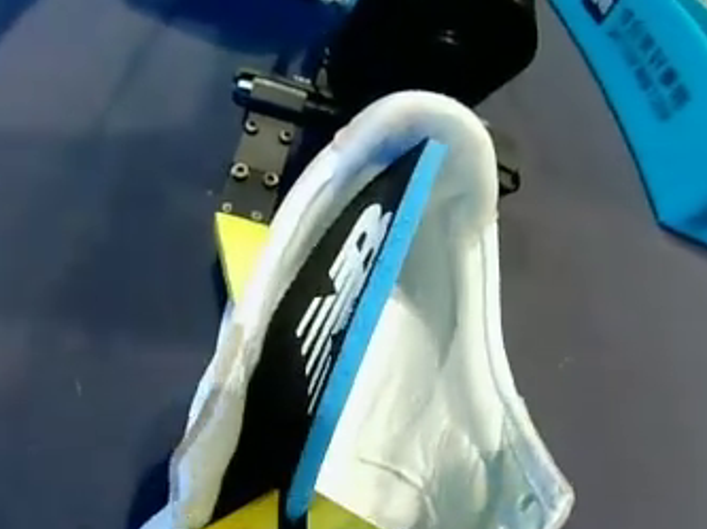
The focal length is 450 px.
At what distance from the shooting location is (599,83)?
15.93 inches

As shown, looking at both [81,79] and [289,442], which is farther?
[81,79]

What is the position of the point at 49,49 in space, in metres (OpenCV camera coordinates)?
(-0.214, -0.171, 0.249)

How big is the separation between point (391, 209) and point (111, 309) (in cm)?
14.8

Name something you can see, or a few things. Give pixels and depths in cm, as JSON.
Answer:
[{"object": "insole", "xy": [323, 334], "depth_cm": 10.5}]

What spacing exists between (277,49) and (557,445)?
310 mm

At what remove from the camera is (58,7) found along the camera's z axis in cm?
27.2

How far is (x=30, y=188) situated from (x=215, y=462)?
203mm

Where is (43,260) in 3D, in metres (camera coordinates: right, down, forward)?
(-0.155, -0.007, 0.187)

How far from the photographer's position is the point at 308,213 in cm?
12.1

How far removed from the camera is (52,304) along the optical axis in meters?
0.179

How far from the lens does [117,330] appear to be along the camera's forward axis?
184 millimetres

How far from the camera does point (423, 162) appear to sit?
115mm

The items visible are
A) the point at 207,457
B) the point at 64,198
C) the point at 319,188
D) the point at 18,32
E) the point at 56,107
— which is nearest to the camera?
the point at 207,457

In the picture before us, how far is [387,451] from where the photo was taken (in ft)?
0.499

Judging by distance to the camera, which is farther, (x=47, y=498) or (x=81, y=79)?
(x=81, y=79)

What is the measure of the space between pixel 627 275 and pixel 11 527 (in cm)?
40.8

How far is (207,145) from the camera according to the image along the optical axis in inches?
9.44
